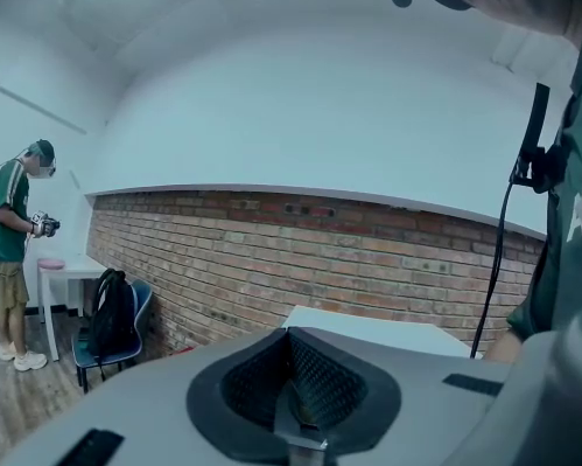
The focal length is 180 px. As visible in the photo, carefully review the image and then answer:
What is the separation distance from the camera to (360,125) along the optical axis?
2.252 ft

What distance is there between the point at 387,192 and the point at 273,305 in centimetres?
68.4

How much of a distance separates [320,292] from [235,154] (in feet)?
2.467

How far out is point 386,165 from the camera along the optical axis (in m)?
0.639

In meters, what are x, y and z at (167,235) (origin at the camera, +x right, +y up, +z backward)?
(-0.790, -0.005, -0.984)

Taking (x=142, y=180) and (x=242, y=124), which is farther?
(x=142, y=180)

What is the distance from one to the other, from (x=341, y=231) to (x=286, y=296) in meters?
0.382

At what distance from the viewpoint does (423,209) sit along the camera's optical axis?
63.8 cm

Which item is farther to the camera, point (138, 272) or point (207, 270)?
point (138, 272)

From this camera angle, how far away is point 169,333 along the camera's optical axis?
34.10 inches

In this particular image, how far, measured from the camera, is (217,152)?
2.680 feet

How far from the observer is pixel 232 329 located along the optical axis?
79.2 centimetres

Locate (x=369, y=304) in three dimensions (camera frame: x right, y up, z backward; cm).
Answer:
(34.0, -30.3, -69.2)

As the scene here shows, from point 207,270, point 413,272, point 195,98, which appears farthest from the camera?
point 195,98

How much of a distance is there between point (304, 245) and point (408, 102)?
862 millimetres

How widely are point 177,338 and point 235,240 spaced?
2.381ft

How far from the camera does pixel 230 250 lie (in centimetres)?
87.0

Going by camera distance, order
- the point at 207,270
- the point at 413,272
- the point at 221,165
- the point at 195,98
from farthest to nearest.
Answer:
the point at 195,98, the point at 207,270, the point at 221,165, the point at 413,272

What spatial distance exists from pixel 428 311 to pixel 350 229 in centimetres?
51.5

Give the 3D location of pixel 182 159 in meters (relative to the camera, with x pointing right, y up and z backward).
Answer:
(-0.607, 0.427, -0.868)

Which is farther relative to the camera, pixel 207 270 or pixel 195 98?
pixel 195 98

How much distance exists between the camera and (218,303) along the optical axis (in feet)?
2.732

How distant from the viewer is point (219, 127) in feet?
2.772
